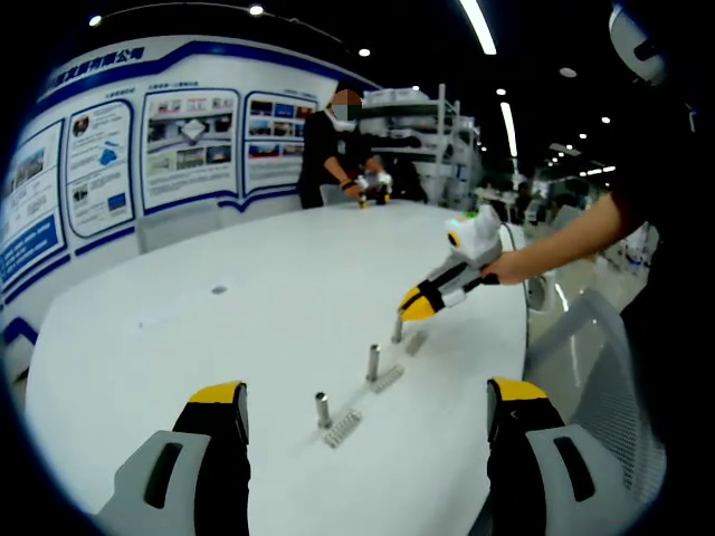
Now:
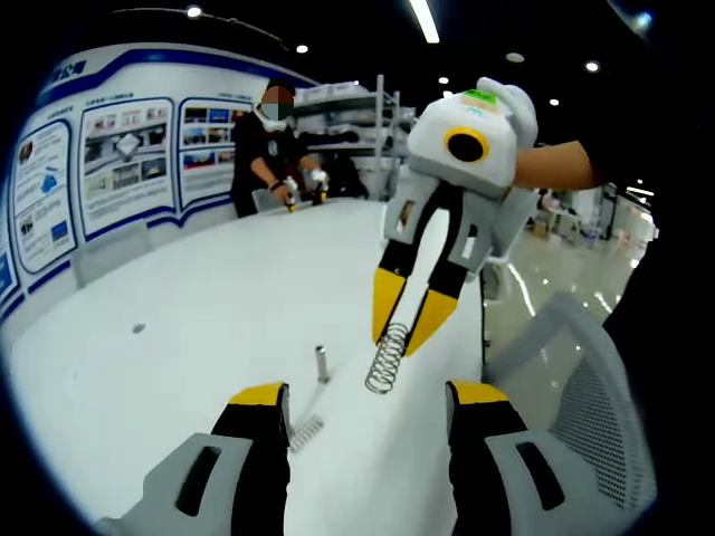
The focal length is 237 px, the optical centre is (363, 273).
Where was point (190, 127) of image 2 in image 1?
[255, 119]
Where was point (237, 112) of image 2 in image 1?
[301, 108]
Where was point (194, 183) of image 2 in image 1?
[258, 172]
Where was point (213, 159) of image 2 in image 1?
[278, 151]
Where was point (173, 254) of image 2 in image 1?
[246, 233]
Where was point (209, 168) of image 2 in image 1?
[273, 159]
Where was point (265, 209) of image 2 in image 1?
[333, 203]
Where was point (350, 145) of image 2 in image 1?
[412, 150]
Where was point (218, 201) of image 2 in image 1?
[281, 191]
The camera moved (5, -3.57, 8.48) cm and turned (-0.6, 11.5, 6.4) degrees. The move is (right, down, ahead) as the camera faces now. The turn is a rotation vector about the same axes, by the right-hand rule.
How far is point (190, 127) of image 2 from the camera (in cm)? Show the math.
Match in image 1: (255, 119)
Lens distortion: too large to triangulate
Depth ≈ 142.7 cm
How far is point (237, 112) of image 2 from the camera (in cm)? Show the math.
Match in image 1: (301, 108)
Lens distortion: too large to triangulate
Depth ≈ 183.1 cm
